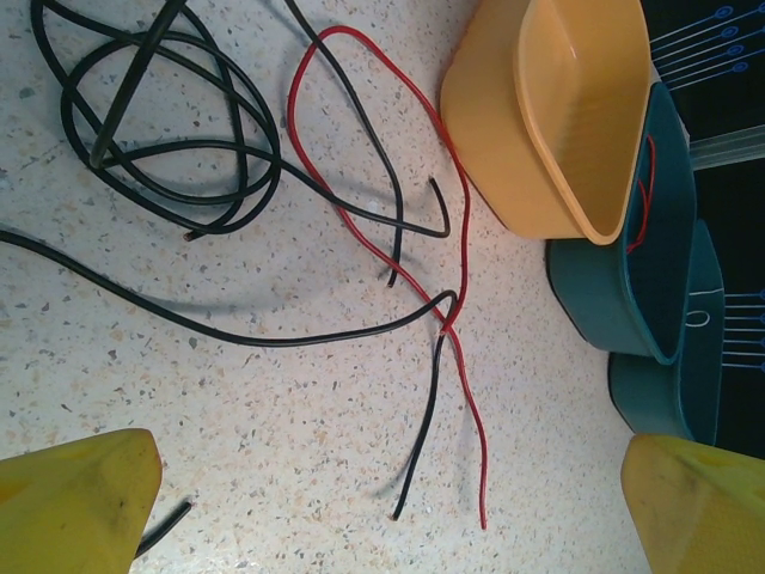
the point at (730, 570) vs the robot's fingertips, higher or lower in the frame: Lower
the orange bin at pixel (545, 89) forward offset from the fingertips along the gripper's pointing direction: 36.2 cm
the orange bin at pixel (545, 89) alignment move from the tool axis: Right: 13.1 cm / up: 4.3 cm
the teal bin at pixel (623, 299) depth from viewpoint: 33.8 cm
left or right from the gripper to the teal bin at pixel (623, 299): Right
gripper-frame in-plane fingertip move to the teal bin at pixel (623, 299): Right: 17.0 cm / down: 8.9 cm
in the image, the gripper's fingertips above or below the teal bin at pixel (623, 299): Below
